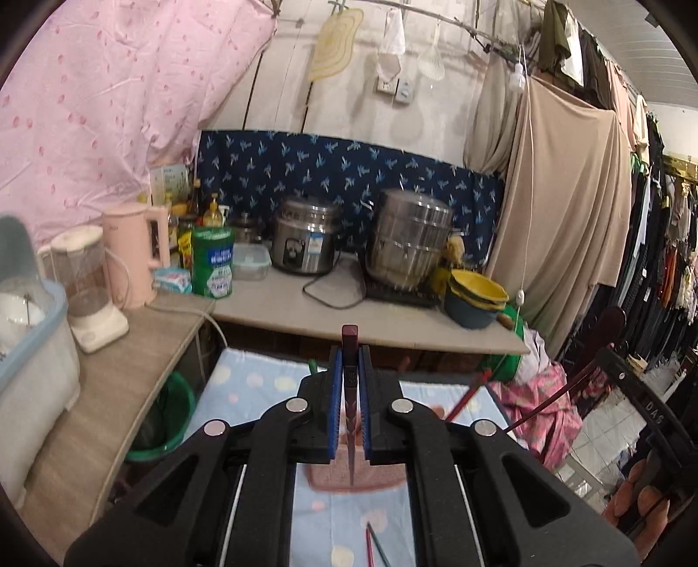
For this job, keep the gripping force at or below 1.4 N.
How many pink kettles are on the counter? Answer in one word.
One

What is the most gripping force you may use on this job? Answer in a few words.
1.4 N

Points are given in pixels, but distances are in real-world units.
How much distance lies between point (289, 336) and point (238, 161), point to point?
Somewhere around 0.808 meters.

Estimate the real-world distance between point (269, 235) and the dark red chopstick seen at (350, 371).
My estimate is 1.110 meters.

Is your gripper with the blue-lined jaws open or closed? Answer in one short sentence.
It is closed around a dark red stick.

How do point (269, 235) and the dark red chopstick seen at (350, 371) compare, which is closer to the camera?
Closer: the dark red chopstick seen at (350, 371)

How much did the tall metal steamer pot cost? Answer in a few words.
Can't tell from the photo

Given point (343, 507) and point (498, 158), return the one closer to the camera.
The nearer one is point (343, 507).

